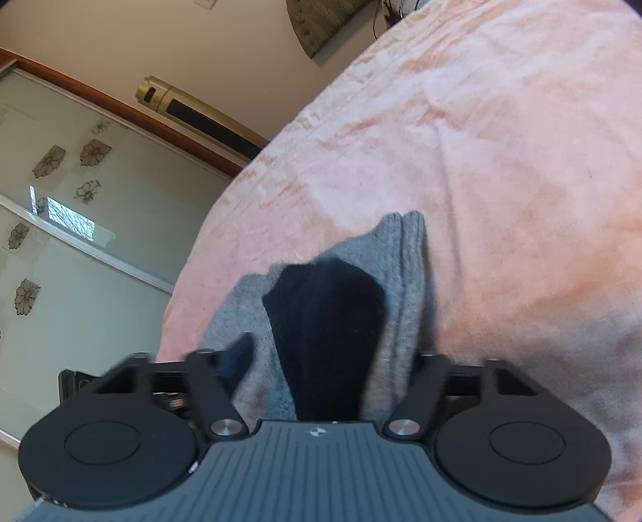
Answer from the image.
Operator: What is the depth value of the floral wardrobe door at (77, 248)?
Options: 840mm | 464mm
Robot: 840mm
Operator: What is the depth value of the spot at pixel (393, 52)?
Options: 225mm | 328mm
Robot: 328mm
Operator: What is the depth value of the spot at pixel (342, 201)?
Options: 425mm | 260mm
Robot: 260mm
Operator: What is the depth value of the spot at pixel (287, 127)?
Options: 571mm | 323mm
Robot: 571mm
